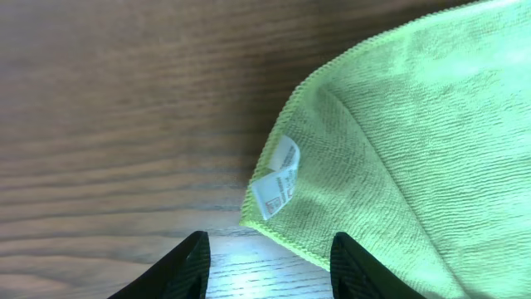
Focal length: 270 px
Straight-line range from the fingertips to the light green cloth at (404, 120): 4.2 inches.
